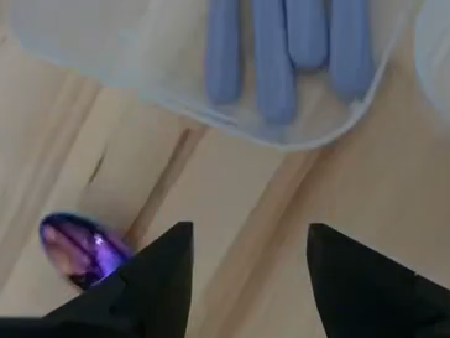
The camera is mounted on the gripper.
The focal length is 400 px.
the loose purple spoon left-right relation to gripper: Left
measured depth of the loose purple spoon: 21.6cm
